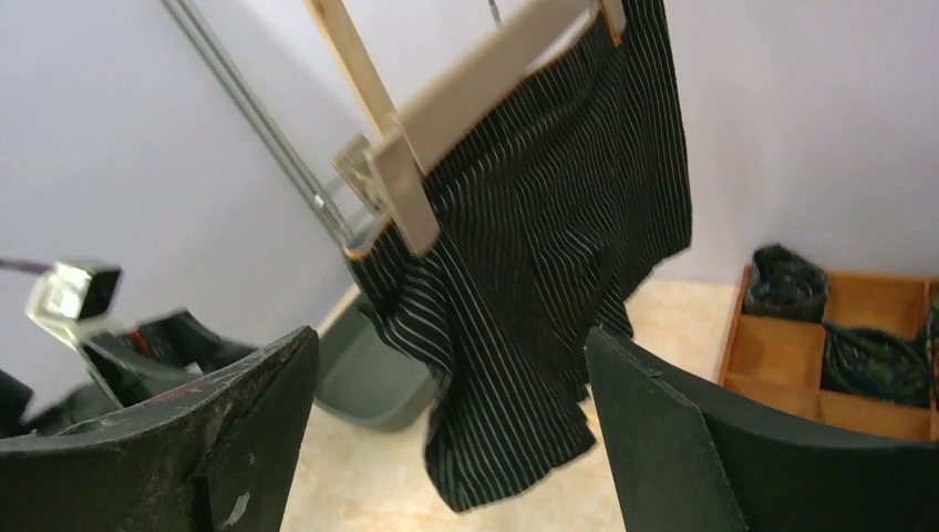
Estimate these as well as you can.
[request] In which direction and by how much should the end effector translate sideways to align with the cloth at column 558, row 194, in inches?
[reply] right by 2.3
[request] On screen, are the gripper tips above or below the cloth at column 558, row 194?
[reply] below
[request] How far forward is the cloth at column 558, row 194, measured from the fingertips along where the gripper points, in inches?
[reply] 5.6
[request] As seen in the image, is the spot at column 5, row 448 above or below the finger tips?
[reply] below
